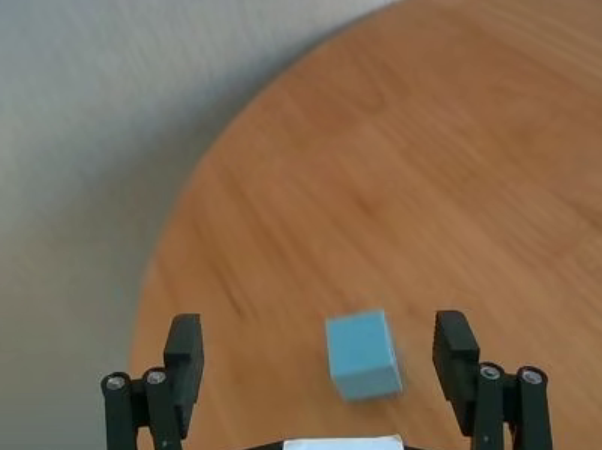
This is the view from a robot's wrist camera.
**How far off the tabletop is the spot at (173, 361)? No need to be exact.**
Around 7 in

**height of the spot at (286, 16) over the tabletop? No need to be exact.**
Around 1 in

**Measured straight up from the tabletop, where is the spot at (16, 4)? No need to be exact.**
Around 5 in

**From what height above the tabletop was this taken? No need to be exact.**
Around 12 in

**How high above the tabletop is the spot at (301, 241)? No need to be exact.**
Around 0 in

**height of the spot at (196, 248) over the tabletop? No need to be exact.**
Around 0 in

